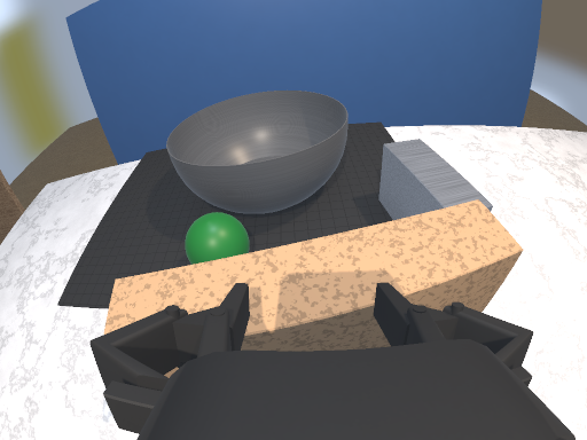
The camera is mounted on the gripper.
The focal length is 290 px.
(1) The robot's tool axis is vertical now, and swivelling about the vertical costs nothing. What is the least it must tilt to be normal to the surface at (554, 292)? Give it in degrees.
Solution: roughly 0°
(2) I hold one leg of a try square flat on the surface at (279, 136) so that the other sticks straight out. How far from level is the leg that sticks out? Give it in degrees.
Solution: roughly 37°
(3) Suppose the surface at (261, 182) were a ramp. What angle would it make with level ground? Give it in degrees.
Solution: roughly 84°
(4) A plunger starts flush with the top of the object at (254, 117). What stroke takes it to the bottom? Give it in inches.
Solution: roughly 3.9 inches
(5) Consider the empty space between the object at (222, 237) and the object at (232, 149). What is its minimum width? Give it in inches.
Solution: roughly 0.6 inches
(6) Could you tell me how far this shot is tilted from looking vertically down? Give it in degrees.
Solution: roughly 48°
